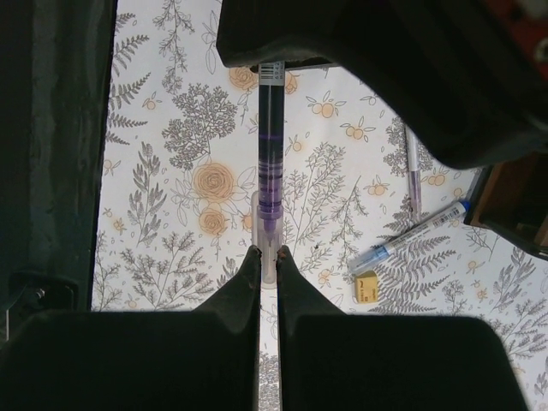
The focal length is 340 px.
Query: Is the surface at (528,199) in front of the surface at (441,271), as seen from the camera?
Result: Yes.
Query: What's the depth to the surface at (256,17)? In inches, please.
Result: Approximately 3.9 in.
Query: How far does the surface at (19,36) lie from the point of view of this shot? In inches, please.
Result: Approximately 11.3 in.
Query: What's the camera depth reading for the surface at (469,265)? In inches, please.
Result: Approximately 14.3 in.
